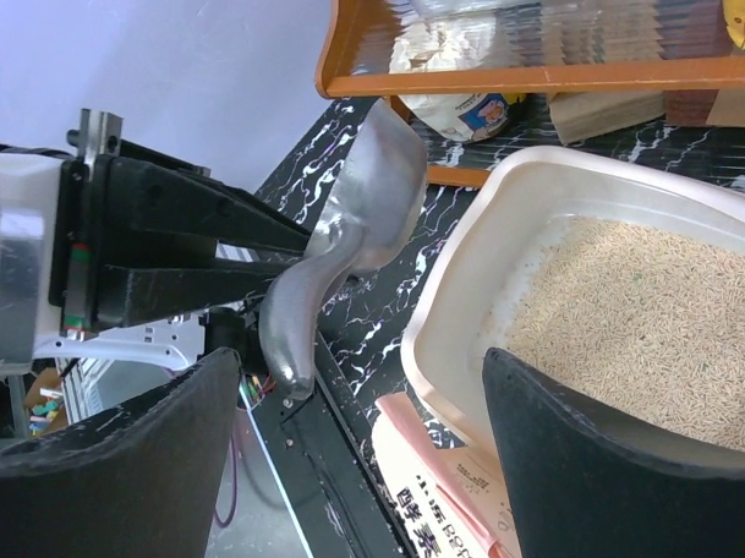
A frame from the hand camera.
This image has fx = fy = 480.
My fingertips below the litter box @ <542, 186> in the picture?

yes

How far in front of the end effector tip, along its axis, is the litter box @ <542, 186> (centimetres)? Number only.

31.6

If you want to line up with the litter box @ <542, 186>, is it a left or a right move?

right

